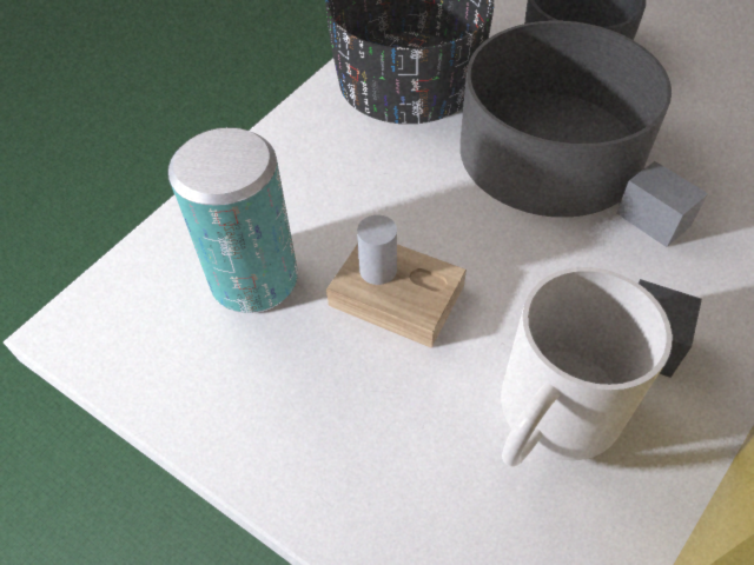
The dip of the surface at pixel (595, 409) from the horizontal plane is 90°.
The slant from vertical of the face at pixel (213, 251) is 0°.
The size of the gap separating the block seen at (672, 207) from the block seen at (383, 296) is 0.145 m.
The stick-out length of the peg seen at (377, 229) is 0.044 m.
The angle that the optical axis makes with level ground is 53°.
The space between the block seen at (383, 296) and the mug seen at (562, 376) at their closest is 0.054 m.
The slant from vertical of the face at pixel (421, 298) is 90°.
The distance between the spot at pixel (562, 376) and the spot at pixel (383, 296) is 0.158 m.
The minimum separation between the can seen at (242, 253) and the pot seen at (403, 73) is 0.163 m.
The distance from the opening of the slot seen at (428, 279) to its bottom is 0.004 m.
